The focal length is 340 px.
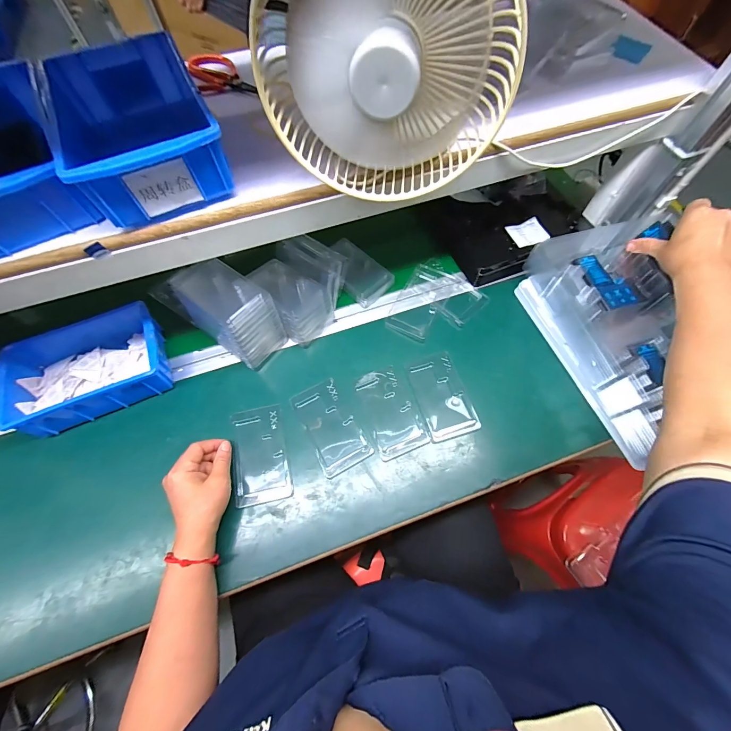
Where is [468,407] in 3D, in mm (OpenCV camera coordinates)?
(150, 61, 490)

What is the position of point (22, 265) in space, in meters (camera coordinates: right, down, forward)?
(-0.336, -0.098, 0.330)

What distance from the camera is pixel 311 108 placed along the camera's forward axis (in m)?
0.291

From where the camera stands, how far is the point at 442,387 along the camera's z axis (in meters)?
0.505

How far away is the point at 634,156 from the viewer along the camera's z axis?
505mm

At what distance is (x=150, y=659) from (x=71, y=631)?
380mm

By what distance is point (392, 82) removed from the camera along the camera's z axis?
0.259 m

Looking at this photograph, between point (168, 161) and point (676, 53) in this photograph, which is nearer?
point (168, 161)

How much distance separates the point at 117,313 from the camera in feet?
1.699

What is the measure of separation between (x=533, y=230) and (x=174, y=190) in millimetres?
537

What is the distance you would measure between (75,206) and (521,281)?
1.901ft

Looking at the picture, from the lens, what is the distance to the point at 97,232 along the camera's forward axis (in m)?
0.330

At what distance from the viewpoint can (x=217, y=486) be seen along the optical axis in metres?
0.406

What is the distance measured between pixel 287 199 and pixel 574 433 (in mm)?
491

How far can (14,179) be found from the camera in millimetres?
278

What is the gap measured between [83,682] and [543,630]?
1.238 m

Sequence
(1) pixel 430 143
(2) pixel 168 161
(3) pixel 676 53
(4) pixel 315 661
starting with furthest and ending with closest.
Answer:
(3) pixel 676 53
(1) pixel 430 143
(2) pixel 168 161
(4) pixel 315 661

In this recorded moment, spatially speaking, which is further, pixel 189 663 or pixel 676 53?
pixel 676 53

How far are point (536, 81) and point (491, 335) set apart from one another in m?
0.327

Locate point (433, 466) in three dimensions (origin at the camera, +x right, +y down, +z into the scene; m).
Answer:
(0.093, 0.139, 0.463)

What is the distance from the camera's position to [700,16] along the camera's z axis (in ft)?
5.248

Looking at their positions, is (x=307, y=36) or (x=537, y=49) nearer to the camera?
(x=307, y=36)

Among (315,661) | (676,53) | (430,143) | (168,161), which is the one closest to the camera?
(315,661)
